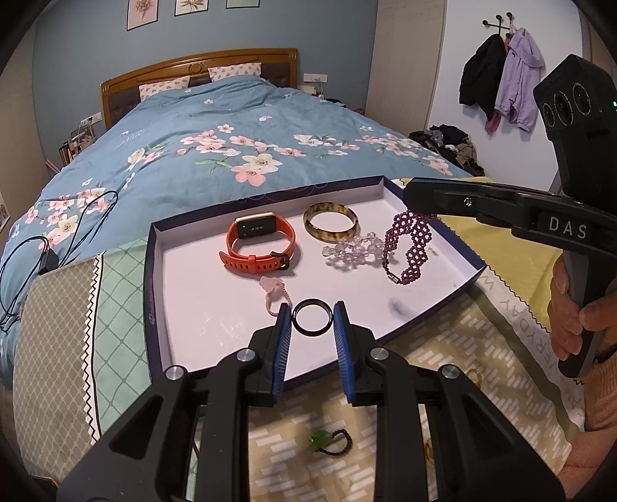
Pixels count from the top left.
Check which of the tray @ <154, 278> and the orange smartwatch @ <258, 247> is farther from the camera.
The orange smartwatch.
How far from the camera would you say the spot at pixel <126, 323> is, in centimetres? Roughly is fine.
15 centimetres.
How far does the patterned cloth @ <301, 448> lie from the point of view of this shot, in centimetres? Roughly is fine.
11 centimetres.
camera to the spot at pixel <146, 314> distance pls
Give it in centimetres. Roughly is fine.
13 centimetres.
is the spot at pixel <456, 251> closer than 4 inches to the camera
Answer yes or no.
No.
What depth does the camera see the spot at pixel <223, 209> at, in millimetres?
239 millimetres.
